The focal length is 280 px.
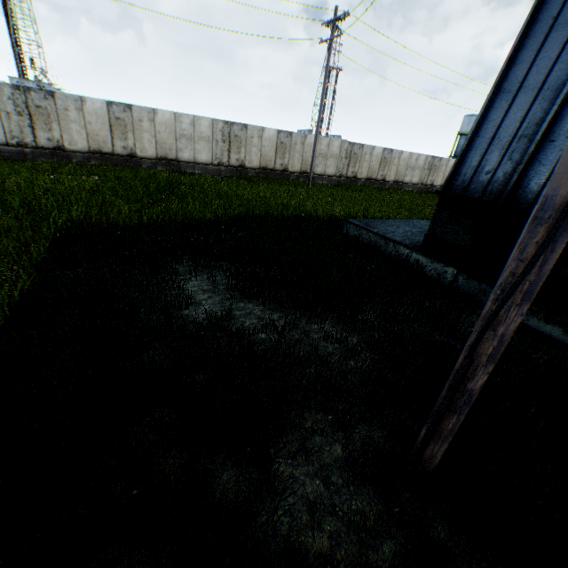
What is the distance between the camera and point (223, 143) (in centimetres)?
2012

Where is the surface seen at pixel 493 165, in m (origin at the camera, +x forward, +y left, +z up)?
(6.36, -4.70, 2.65)

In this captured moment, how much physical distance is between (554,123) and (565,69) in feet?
3.39

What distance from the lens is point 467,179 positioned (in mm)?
6805

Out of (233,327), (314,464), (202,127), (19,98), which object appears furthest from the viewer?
(202,127)

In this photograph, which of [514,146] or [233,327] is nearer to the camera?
[233,327]

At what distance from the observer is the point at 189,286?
5652mm

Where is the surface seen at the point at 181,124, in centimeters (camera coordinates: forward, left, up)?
(1853, 669, 1039)

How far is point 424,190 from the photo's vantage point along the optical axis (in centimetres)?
3089

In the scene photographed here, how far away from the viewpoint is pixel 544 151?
222 inches

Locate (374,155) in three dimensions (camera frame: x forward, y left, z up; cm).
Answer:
(2636, -844, 1190)

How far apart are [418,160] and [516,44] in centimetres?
2549

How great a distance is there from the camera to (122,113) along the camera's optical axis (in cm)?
1695

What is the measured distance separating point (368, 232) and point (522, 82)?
469 centimetres

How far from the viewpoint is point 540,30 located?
5.90 m

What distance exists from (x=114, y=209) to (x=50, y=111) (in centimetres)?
1289

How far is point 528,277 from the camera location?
1.75 m

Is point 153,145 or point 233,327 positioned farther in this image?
point 153,145

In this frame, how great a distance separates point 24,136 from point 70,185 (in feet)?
28.5

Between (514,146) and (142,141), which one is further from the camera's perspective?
(142,141)

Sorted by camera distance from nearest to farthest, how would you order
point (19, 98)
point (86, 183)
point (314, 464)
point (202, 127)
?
point (314, 464) → point (86, 183) → point (19, 98) → point (202, 127)

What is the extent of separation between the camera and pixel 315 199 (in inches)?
583

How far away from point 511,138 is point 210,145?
59.7 ft
